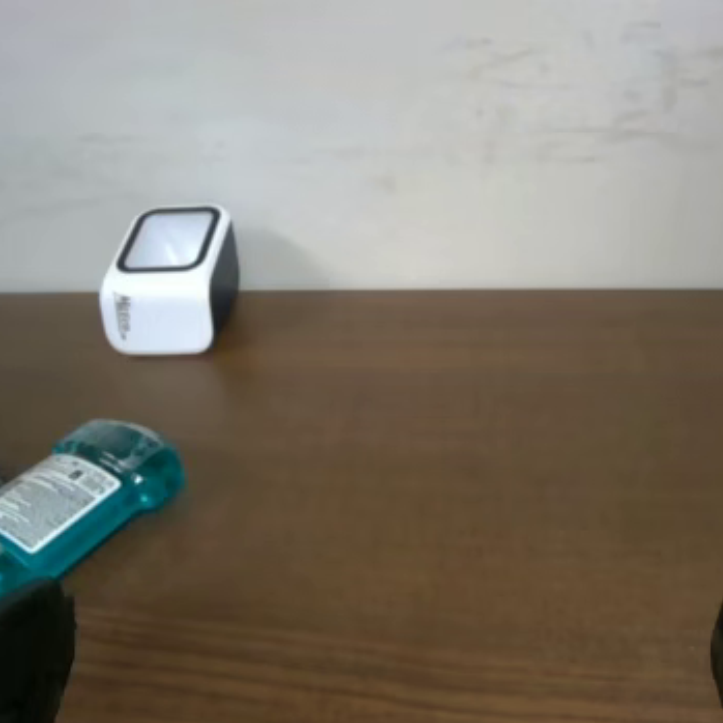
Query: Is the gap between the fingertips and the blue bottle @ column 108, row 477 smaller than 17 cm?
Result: No.
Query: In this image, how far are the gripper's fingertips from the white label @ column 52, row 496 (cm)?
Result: 29.8 cm.
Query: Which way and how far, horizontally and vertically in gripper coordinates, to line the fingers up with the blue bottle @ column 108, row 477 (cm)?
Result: 14.9 cm to the left, 12.7 cm down.
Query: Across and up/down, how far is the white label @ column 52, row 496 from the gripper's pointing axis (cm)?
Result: 17.1 cm to the left, 12.7 cm down.
